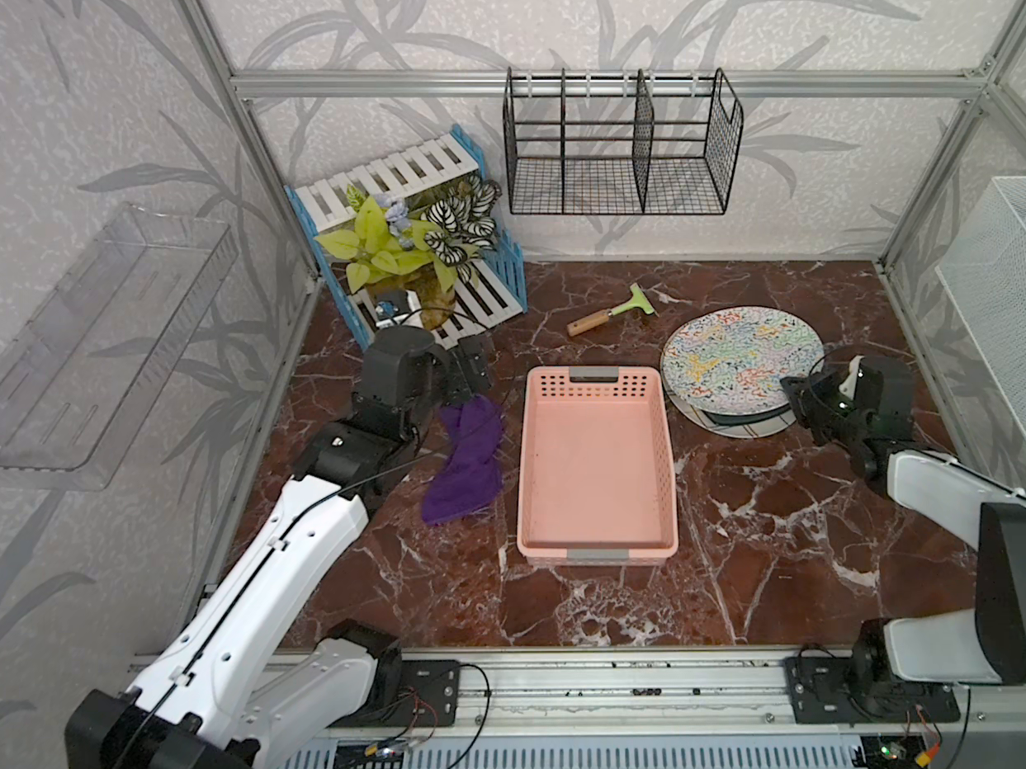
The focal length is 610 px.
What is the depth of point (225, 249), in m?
0.76
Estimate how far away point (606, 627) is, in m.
0.80
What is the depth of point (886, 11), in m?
0.90
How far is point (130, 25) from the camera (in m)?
0.77
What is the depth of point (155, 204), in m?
0.83
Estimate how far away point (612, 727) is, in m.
0.74
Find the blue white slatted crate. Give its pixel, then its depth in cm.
(316, 203), 92.6 cm
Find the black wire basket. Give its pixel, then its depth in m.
(574, 143), 1.076 m
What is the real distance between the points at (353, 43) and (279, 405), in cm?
60.6
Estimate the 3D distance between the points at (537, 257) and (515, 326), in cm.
18.5
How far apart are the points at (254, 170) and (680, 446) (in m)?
0.86
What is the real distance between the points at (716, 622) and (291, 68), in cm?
102.9
